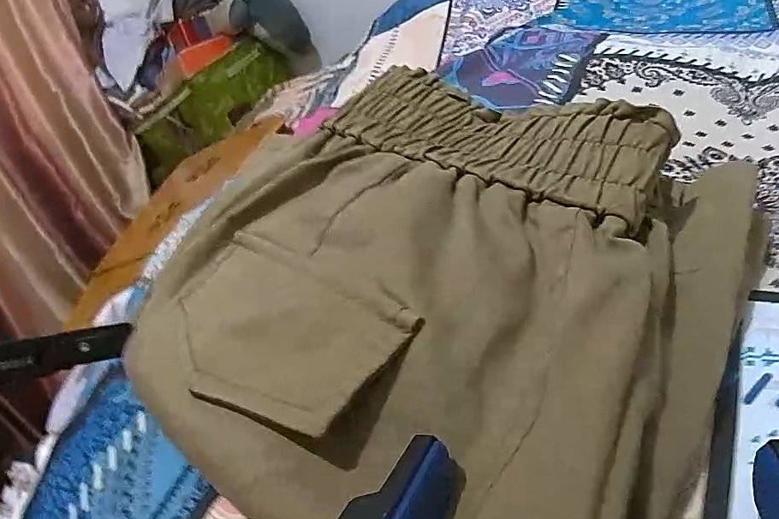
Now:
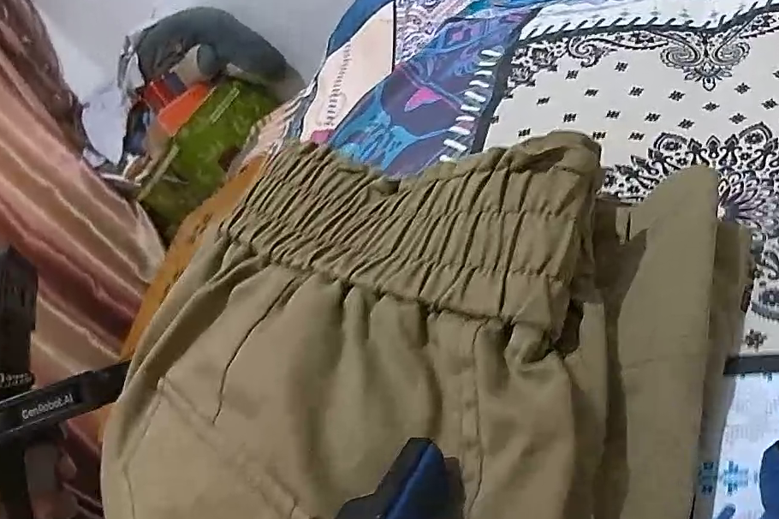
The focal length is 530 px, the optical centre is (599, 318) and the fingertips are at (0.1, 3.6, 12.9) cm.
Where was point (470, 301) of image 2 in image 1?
[572, 195]
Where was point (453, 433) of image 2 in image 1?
[547, 276]
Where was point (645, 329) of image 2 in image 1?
[694, 254]
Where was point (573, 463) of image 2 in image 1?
[647, 306]
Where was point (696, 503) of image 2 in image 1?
[740, 370]
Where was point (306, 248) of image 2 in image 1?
[417, 145]
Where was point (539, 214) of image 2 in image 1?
[634, 148]
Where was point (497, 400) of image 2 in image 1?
[588, 256]
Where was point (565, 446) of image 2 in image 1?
[644, 290]
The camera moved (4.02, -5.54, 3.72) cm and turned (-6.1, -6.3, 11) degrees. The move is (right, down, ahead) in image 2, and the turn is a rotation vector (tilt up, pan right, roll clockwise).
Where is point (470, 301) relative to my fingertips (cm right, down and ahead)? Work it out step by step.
Match in image 1: (572, 195)
Lens distortion: small
With the camera's turn undone = (572, 195) rotated by (6.1, 6.3, -11) degrees = (601, 136)
Disparity in y = 136 - 301 = -165 px
Pixels from centre = 136 - 318 = -182 px
Depth = (focal length * move down - pixels from centre * move ahead) / disparity = (530 * (-5.54) - (-182) * 3.72) / (-165) = (-2936.2 - (-677.04)) / (-165) = -2259.16 / (-165) = 13.7 cm
Right of the camera = (x - centre x) * depth / focal length = (470 - 599) * 13.7 / 530 = -3.3 cm
Down from the camera = (y - centre y) * depth / focal length = (301 - 318) * 13.7 / 530 = -0.4 cm
From the fingertips = (right, down, depth) - fingertips = (-3.3, -0.4, 13.7) - (0.1, 3.6, 12.9) = (-3.4, -4.0, 0.8) cm
Between the fingers? no
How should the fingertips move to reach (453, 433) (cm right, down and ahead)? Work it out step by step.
Match in image 1: (547, 276)
Lens distortion: small
With the camera's turn undone = (547, 276) rotated by (6.1, 6.3, -11) degrees = (592, 224)
Disparity in y = 224 - 433 = -209 px
Pixels from centre = 224 - 318 = -94 px
Depth = (focal length * move down - pixels from centre * move ahead) / disparity = (530 * (-5.54) - (-94) * 3.72) / (-209) = (-2936.2 - (-349.68)) / (-209) = -2586.52 / (-209) = 12.4 cm
Right of the camera ~ -3.6 cm
Down from the camera ~ 2.8 cm
From the fingertips = (right, down, depth) - fingertips = (-3.6, 2.8, 12.4) - (0.1, 3.6, 12.9) = (-3.7, -0.8, -0.5) cm
Between the fingers? maybe
